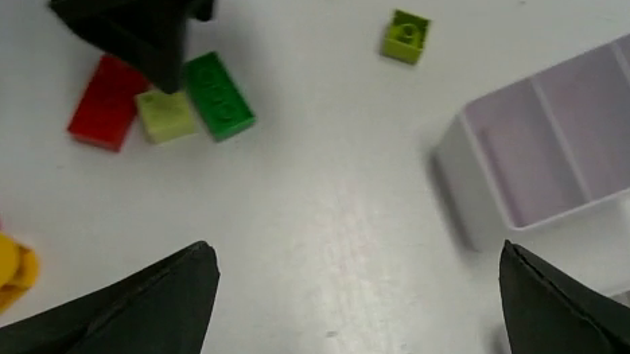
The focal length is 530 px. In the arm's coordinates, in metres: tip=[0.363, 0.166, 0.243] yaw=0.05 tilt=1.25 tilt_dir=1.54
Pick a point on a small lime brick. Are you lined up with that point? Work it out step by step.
Small lime brick: at (166, 115)
Spot straight below the gripper: (296, 333)
Offset right in the picture: about -0.100 m
Offset up in the picture: about 0.143 m
Picture right, in the arm's axes = (cos(yaw), sin(yaw)) = (cos(0.05), sin(0.05)) = (0.999, 0.050)
Picture up, in the arm's axes = (-sin(yaw), cos(yaw)) = (-0.050, 0.999)
Move = offset right * picture right + offset up * picture up = -0.100 * (0.999, 0.050) + 0.143 * (-0.050, 0.999) = (-0.107, 0.138) m
New position = tip + move = (0.363, 0.166) + (-0.107, 0.138) = (0.256, 0.304) m
Distance to move = sqrt((-0.107)^2 + 0.138^2) = 0.175 m
Lined up (within 0.02 m)? 0.175 >= 0.02, so no
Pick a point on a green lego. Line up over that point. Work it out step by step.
Green lego: at (225, 112)
Spot straight below the gripper: (296, 333)
Offset right in the picture: about -0.061 m
Offset up in the picture: about 0.154 m
Picture right, in the arm's axes = (cos(yaw), sin(yaw)) = (cos(0.05), sin(0.05)) = (0.999, 0.050)
Picture up, in the arm's axes = (-sin(yaw), cos(yaw)) = (-0.050, 0.999)
Move = offset right * picture right + offset up * picture up = -0.061 * (0.999, 0.050) + 0.154 * (-0.050, 0.999) = (-0.069, 0.151) m
New position = tip + move = (0.363, 0.166) + (-0.069, 0.151) = (0.294, 0.317) m
Distance to move = sqrt((-0.069)^2 + 0.151^2) = 0.166 m
Already lined up (within 0.02 m)? 0.166 >= 0.02, so no
